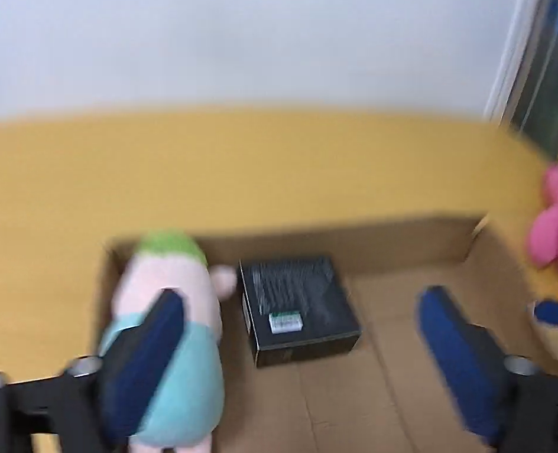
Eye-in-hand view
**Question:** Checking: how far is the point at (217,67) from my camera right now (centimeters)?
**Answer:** 70.6

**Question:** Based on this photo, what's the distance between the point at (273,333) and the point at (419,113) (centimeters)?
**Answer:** 75.9

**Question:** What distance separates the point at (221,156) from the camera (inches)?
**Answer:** 25.2

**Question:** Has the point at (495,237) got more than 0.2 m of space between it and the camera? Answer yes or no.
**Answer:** yes

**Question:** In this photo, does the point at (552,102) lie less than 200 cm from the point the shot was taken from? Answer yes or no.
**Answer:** yes

